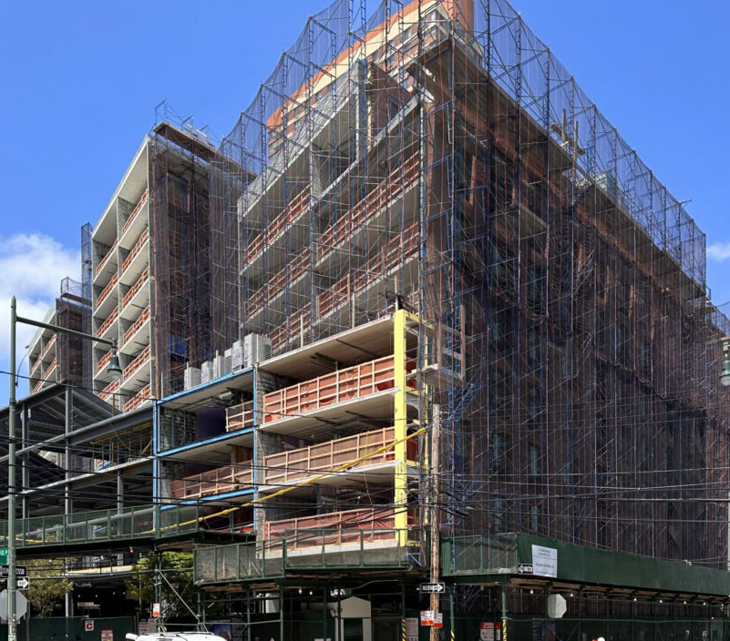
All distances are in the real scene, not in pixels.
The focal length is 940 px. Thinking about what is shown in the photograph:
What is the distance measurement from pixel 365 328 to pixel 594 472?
1384cm

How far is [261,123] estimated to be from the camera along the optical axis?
50.7m

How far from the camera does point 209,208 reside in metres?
59.2

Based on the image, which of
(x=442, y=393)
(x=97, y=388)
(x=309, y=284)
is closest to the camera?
(x=442, y=393)

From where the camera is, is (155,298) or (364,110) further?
(155,298)

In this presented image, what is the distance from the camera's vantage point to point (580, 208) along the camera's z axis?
48165 millimetres

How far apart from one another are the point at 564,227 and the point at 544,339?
6452mm

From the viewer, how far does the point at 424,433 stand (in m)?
35.2

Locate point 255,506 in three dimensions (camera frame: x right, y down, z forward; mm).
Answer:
(-4963, 8451, 42685)

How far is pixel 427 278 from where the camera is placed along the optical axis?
38618 millimetres

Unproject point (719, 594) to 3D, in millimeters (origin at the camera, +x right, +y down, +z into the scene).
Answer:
(17841, 13782, 47684)

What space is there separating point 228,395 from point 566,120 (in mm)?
22661

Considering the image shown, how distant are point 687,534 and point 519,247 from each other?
24.2 m

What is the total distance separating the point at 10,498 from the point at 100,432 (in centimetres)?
2951

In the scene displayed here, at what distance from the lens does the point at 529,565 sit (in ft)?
97.2

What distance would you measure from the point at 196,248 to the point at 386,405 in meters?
26.0

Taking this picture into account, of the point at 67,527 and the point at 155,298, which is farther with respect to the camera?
the point at 155,298

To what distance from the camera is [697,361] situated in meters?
60.9

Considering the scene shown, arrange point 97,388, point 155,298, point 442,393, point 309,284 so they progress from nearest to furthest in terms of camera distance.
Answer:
1. point 442,393
2. point 309,284
3. point 155,298
4. point 97,388

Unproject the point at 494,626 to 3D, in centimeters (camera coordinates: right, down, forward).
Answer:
(443, 1051, 3237)

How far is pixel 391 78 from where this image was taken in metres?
42.6

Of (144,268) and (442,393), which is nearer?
(442,393)

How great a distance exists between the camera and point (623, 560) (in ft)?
120
